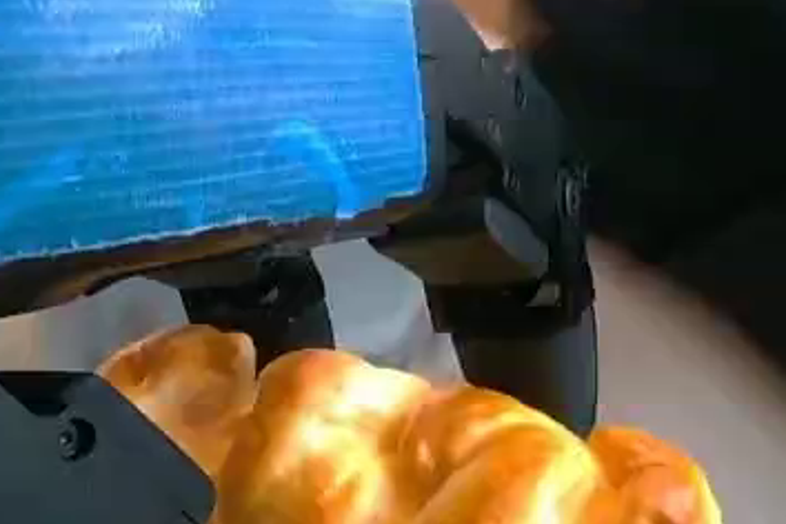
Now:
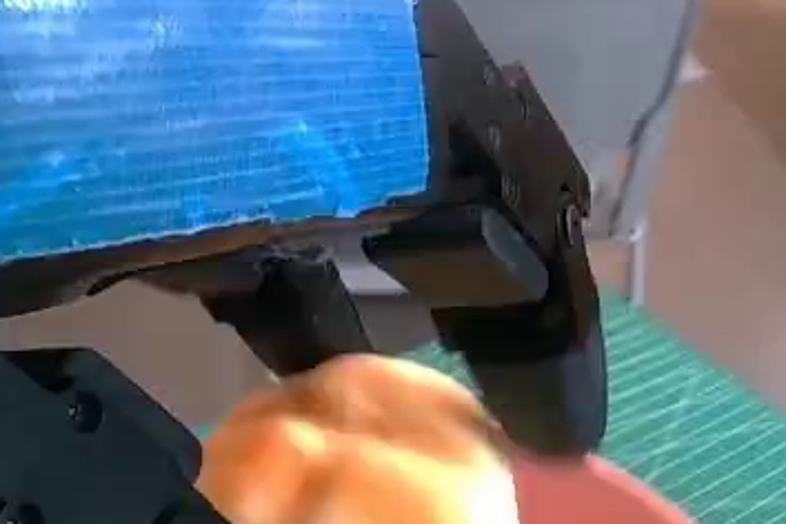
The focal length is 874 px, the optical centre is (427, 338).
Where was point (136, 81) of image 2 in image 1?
on the gripper
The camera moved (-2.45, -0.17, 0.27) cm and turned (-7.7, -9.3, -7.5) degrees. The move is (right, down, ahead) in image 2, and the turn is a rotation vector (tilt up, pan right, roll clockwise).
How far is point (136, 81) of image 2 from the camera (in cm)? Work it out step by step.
In image 1: it moves with the camera, so can't triangulate
Estimated depth ≈ 6.4 cm
